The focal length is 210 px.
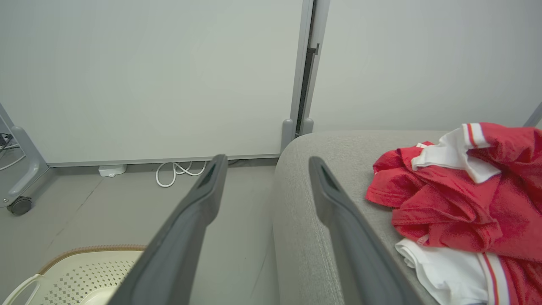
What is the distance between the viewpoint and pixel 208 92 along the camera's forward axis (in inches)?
26.81

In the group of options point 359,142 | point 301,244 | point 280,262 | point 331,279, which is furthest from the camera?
point 359,142

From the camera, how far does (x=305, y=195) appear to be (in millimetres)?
348

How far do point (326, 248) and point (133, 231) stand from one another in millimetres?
635

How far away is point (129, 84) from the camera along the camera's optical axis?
2.077 feet

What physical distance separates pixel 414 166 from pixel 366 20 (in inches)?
21.57

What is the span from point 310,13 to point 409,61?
1.261 ft

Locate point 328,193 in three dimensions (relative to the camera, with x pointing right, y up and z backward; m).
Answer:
(0.024, -0.017, -0.085)

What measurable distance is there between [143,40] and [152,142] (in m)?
0.351

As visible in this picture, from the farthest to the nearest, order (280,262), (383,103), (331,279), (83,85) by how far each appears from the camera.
(383,103), (83,85), (280,262), (331,279)

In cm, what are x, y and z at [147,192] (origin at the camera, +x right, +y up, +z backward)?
(-45.4, -15.2, -76.8)

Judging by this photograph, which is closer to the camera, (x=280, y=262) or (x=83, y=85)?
(x=280, y=262)

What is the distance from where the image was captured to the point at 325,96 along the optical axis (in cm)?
74.1

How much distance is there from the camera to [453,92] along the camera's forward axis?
76.7cm

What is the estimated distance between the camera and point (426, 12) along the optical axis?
597mm

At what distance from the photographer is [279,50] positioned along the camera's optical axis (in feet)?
2.076

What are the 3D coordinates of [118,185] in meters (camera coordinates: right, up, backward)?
(-0.581, -0.132, -0.786)

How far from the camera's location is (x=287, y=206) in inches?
15.13

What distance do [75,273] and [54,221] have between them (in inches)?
13.81

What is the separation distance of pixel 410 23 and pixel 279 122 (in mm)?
519

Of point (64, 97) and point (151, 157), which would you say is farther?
point (151, 157)

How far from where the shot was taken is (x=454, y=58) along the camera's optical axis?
68.6 cm

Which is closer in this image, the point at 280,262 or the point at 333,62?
the point at 280,262
